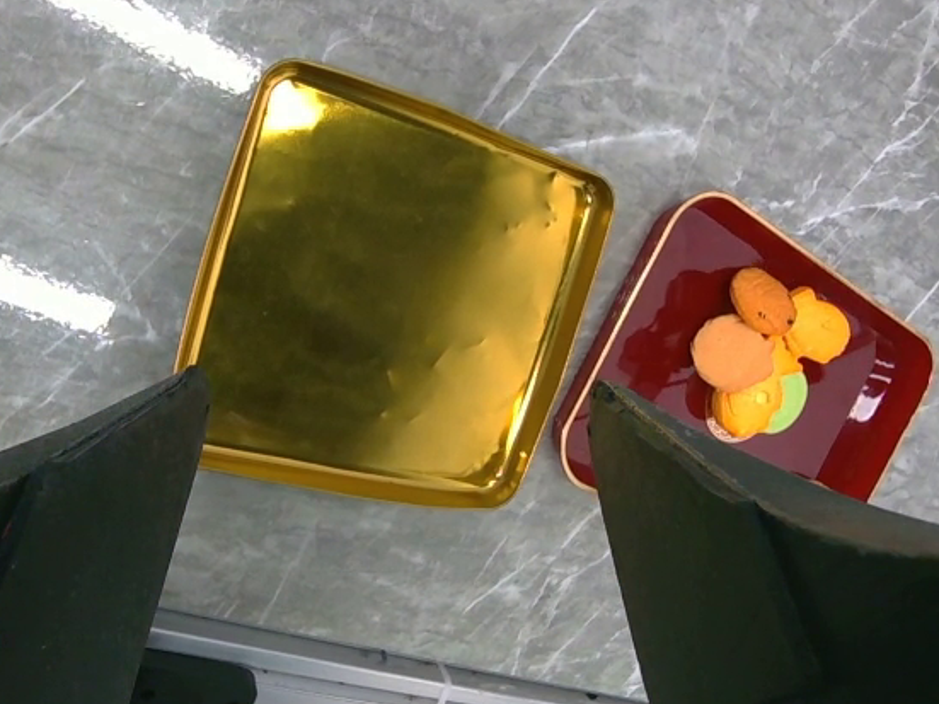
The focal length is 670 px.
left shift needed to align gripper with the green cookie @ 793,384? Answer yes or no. no
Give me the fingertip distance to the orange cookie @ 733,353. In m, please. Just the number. 0.267
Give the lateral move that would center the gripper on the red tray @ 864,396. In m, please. right by 0.288
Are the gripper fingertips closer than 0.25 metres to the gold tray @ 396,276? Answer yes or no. yes
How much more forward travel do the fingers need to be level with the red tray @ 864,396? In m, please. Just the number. 0.150
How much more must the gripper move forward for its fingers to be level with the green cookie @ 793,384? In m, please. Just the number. 0.136
